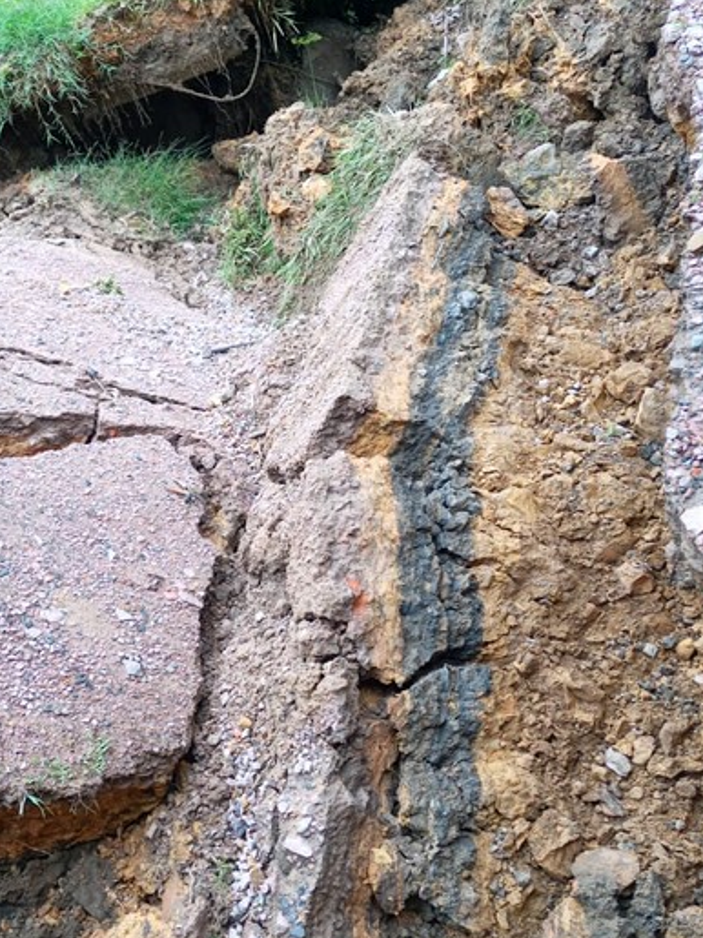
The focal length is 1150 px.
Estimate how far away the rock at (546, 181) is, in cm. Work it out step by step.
Opposite edges: (500, 171), (592, 171)
Real span ~ 20.1 cm
Span in the image = 592 - 500 = 92 px
Depth = focal length * real span / span in the image = 1150 * 20.1 / 92 = 251.2 cm
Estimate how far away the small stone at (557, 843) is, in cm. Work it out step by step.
Opposite edges: (567, 815), (541, 869)
Real span ~ 10.0 cm
Span in the image = sqrt((567 - 541)**2 + (869 - 815)**2) = 60 px
Depth = focal length * real span / span in the image = 1150 * 10.0 / 60 = 191.7 cm
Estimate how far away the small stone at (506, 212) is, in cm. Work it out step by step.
Opposite edges: (487, 189), (523, 235)
Real span ~ 12.5 cm
Span in the image = sqrt((523 - 487)**2 + (235 - 189)**2) = 58 px
Depth = focal length * real span / span in the image = 1150 * 12.5 / 58 = 247.8 cm
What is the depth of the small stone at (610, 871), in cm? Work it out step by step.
Opposite edges: (571, 871), (640, 871)
Real span ~ 11.2 cm
Span in the image = 640 - 571 = 69 px
Depth = focal length * real span / span in the image = 1150 * 11.2 / 69 = 186.7 cm
